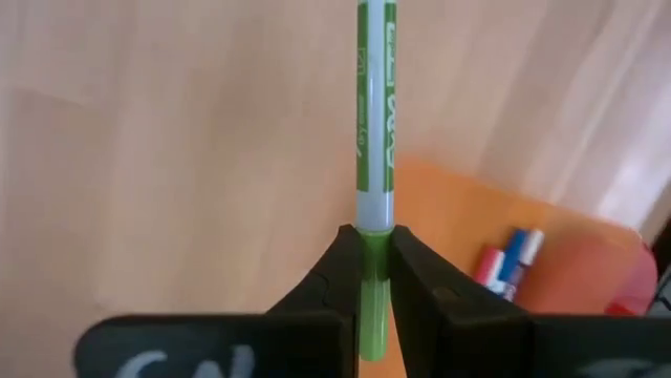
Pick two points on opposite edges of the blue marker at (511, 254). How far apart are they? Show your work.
Actual size ≈ 4.7 cm
Edges: (503, 282), (520, 229)
Size in pixels = √((520 − 503)² + (282 − 229)²) = 56 px
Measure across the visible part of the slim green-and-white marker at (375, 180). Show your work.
Actual size ≈ 1.1 cm
Edges: (357, 180), (394, 180)
Size in pixels = 394 − 357 = 37 px
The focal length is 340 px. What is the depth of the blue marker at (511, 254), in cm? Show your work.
Distance = focal length × actual size / size in pixels = 340 × 4.7 / 56 = 28.5 cm
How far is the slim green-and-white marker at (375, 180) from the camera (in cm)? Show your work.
Distance = focal length × actual size / size in pixels = 340 × 1.1 / 37 = 10.1 cm
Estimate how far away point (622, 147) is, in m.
0.284
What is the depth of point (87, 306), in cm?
21.2
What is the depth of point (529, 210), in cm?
28.0
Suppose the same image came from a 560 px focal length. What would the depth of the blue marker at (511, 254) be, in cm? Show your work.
Distance = focal length × actual size / size in pixels = 560 × 4.7 / 56 = 47.0 cm
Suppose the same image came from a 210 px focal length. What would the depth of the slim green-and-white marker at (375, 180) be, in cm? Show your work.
Distance = focal length × actual size / size in pixels = 210 × 1.1 / 37 = 6.2 cm
